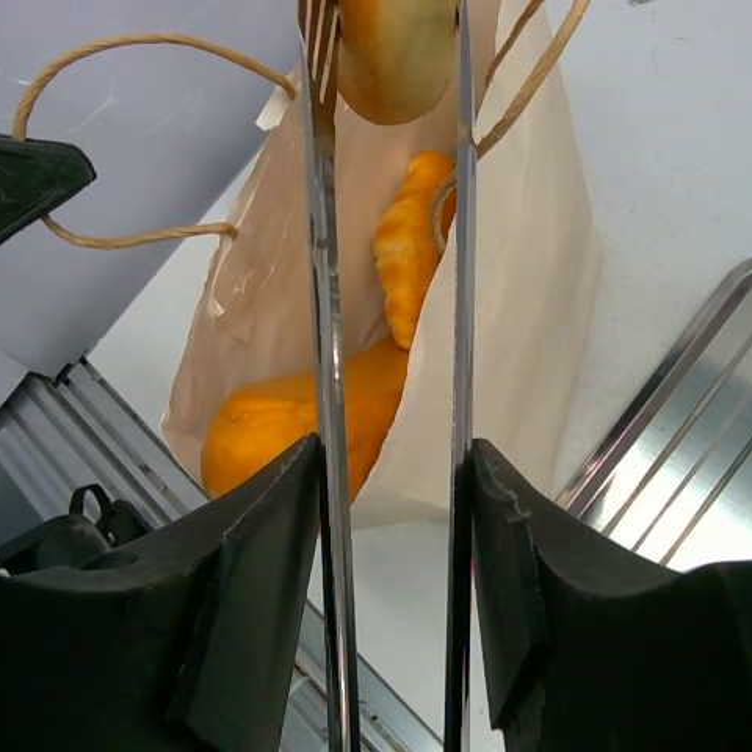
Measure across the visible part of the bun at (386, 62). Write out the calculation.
Actual size ≈ 3.0 cm
Edges: (339, 62), (455, 62)
Apparent size = 455 - 339 = 116 px
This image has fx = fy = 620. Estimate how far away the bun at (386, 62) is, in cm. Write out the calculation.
Depth = focal length × actual size / apparent size = 620 × 3.0 / 116 = 16.0 cm
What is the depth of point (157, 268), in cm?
73.5
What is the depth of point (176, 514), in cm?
59.1
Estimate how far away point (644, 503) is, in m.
0.47
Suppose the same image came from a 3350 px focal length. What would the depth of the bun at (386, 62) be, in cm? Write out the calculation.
Depth = focal length × actual size / apparent size = 3350 × 3.0 / 116 = 86.6 cm
